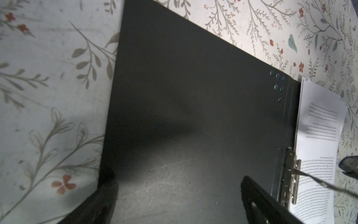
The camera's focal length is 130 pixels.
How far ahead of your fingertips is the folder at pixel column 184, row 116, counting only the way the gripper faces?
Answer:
I'd say 4.5 cm.
